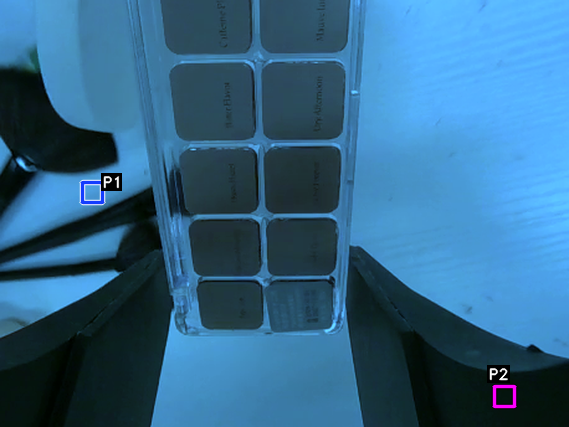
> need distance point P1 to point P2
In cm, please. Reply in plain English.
The 3D distance between point P1 and point P2 comes to 24.4cm.
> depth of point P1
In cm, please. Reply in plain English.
Point P1 sits 25.6cm from the camera.
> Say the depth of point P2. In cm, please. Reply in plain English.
The camera's distance to point P2 comes out to 4.7cm.
